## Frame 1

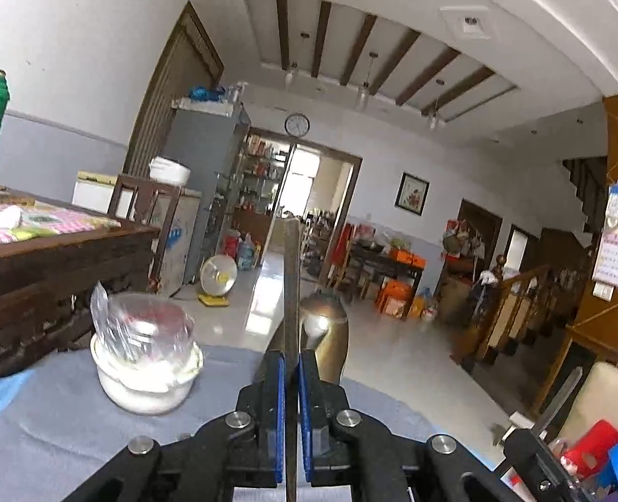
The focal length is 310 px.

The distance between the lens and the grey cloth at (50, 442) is 0.23 m.
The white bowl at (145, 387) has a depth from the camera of 0.34 m.
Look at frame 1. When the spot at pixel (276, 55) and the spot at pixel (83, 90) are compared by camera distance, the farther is the spot at pixel (276, 55).
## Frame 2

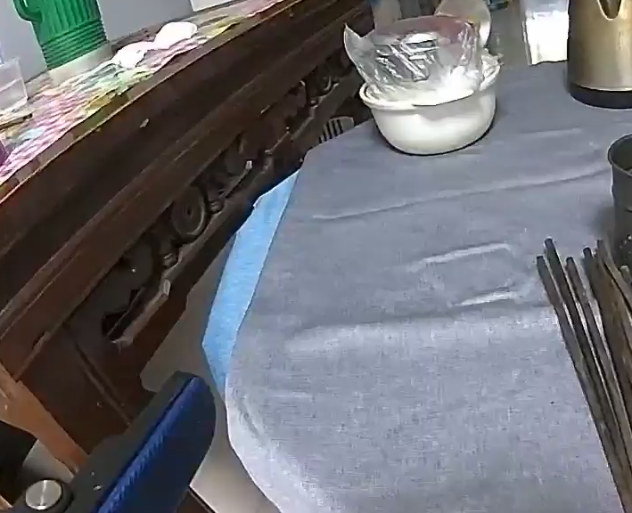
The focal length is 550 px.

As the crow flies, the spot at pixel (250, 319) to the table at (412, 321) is 0.15 m.
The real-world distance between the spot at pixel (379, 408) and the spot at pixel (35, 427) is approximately 0.32 m.
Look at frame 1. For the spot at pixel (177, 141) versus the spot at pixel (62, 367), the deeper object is the spot at pixel (177, 141).
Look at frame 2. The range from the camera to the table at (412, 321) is 0.42 m.
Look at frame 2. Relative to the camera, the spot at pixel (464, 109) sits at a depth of 0.61 m.
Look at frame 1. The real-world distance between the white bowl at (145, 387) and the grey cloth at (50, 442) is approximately 0.17 m.
